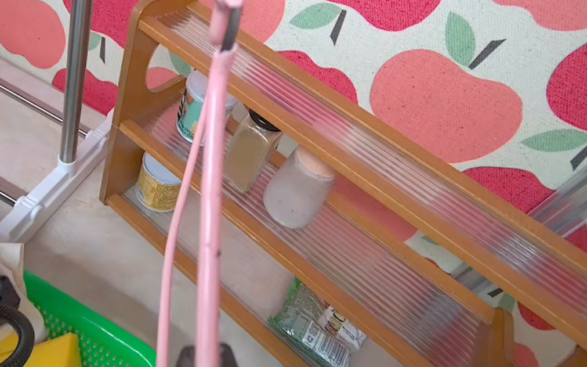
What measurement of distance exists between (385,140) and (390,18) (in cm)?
20.2

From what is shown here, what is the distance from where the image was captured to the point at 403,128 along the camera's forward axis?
2.061 ft

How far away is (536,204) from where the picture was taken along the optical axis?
2.196 feet

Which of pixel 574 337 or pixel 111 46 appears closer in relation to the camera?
pixel 574 337

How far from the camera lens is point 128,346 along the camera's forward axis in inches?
14.28

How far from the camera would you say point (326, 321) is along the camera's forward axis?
0.576 metres

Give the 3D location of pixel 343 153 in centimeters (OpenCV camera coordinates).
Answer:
(4.1, -2.8, 37.5)

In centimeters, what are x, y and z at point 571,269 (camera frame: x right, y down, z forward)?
(23.2, 6.7, 41.6)

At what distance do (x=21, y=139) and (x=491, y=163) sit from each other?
2.340 ft

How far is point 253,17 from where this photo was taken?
55.8 centimetres

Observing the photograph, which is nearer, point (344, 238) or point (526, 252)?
point (526, 252)

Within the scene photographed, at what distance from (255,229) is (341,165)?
138 mm

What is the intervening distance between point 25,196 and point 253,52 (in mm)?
338

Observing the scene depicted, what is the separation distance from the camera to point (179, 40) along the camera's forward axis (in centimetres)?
36.9

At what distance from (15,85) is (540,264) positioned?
76.3 cm

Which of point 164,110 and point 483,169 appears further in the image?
point 483,169

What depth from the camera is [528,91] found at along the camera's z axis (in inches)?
22.68

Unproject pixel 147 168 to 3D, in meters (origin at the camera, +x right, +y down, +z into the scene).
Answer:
(-0.208, -0.020, 0.519)

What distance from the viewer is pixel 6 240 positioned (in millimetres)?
402

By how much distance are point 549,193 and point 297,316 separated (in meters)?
0.394

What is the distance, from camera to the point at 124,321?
46.5cm

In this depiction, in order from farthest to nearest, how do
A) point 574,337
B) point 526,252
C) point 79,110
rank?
point 79,110
point 526,252
point 574,337

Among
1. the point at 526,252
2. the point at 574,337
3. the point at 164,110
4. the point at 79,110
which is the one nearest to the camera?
the point at 574,337
